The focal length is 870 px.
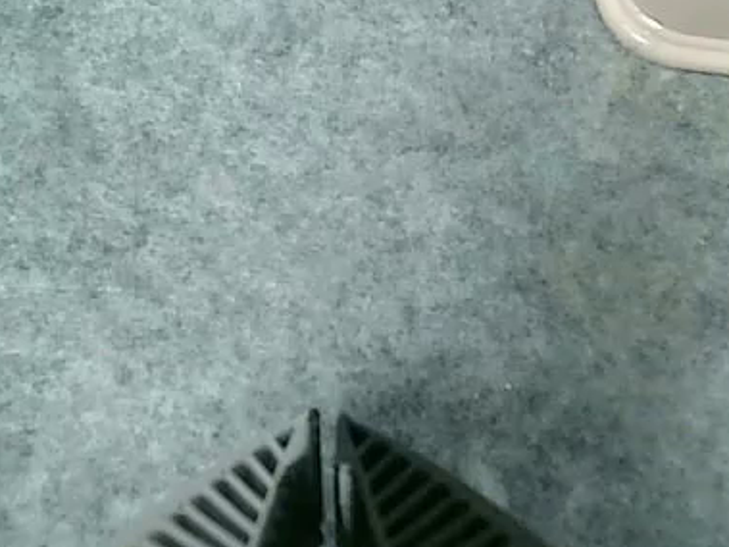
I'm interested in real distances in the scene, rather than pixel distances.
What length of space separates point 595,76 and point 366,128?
45mm

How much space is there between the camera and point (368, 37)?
0.167 m

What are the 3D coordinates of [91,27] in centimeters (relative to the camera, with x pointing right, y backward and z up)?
(-5.0, -16.0, 4.5)

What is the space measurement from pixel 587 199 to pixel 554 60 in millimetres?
28

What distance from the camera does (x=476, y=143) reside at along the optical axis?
16.1 cm

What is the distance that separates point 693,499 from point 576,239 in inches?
1.93

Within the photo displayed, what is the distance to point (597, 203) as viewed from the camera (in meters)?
0.160

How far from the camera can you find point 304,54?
16.3 cm

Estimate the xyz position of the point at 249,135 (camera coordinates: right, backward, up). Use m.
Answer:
(-0.021, -0.159, 0.025)

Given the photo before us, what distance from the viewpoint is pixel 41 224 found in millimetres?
153

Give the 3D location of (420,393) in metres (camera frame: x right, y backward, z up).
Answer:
(0.010, -0.152, -0.021)

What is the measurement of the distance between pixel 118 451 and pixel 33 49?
0.240 feet

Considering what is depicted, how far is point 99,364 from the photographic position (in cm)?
14.9

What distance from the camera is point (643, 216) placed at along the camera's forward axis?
0.160 meters

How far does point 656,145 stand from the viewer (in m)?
0.163

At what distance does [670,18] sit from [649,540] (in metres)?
0.096

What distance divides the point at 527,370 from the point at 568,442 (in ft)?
0.046

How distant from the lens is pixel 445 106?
6.40 inches
